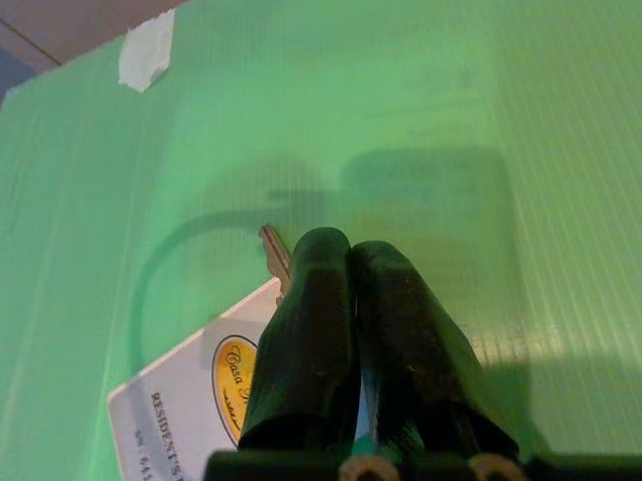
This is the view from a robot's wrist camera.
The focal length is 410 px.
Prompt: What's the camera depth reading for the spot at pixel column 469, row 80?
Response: Depth: 13.5 centimeters.

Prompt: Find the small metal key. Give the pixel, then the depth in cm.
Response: column 273, row 255, 13.3 centimeters

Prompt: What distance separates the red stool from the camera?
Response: I can't see the red stool here.

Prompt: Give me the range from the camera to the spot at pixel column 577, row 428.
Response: It's about 9.7 centimeters away.

